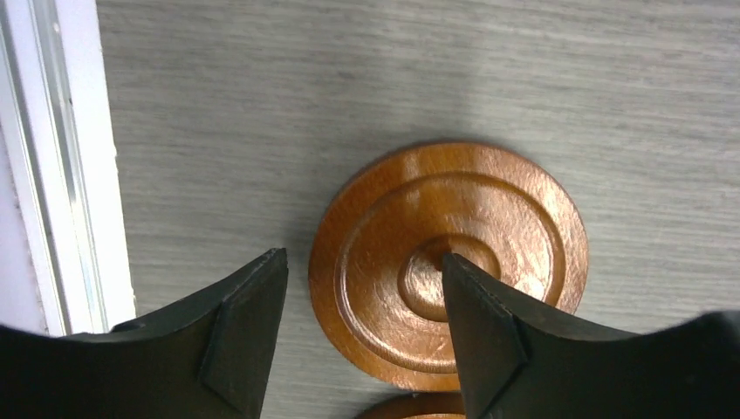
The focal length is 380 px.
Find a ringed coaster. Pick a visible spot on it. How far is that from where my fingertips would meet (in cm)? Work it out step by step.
Where the fingertips would meet: pixel (363, 257), depth ≈ 14.9 cm
Ringed coaster: pixel (461, 198), depth ≈ 13.9 cm
Forward = object depth − fingertip depth = 13.9 − 14.9 = -1.0 cm
Right of the fingertips ≈ 3.6 cm
Down from the fingertips ≈ -2.3 cm
Straight-line distance = √(forward² + right² + down²) = √((-1.0)² + 3.6² + (-2.3)²) = 4.4 cm
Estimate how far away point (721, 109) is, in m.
0.14
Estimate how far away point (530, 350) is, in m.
0.07
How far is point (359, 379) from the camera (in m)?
0.18
